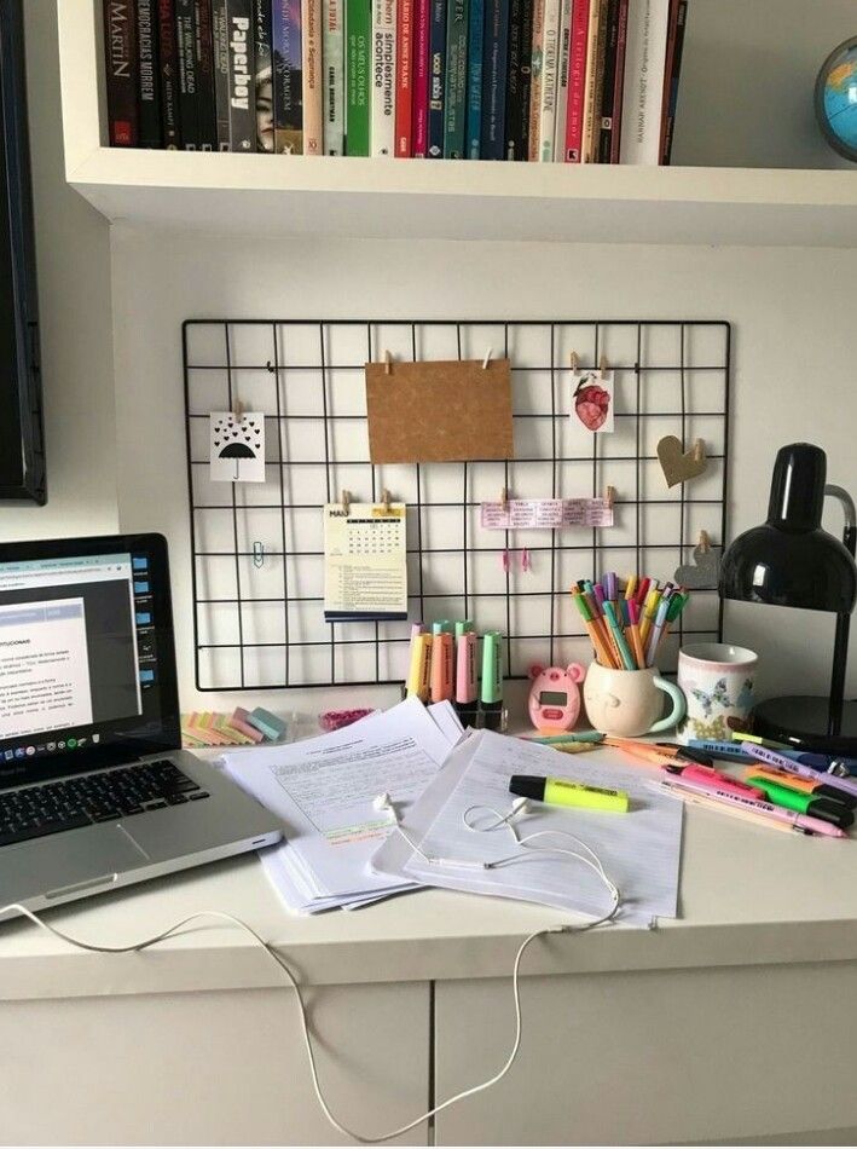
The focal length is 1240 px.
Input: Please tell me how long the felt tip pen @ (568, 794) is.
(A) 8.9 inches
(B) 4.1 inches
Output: B
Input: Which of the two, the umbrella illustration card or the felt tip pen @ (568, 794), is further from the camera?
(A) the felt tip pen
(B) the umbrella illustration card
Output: B
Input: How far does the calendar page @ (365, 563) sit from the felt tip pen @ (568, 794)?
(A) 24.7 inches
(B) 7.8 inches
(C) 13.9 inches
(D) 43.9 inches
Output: C
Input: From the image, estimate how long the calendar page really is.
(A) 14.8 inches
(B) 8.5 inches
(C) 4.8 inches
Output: C
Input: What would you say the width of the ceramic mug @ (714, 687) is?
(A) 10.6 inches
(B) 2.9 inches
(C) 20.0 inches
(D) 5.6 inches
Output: B
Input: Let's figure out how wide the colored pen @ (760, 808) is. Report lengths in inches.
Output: 0.4 inches
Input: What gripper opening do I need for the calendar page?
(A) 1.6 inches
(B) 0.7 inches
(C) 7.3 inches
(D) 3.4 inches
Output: D
